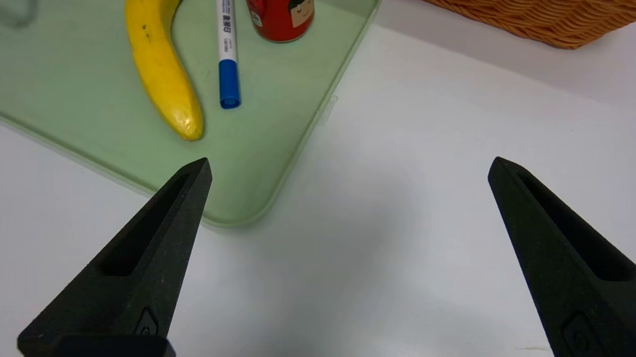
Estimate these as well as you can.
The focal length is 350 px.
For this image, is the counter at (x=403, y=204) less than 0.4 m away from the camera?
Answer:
Yes
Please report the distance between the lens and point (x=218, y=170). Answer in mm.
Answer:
About 273 mm.
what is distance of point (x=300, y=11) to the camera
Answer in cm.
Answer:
Roughly 28.6 cm from the viewpoint.
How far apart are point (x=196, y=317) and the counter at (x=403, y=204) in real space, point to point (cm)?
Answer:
Close to 16.6 cm.
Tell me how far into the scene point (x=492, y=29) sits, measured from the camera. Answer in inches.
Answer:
It's roughly 12.5 in from the lens.
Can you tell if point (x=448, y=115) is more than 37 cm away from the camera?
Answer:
No
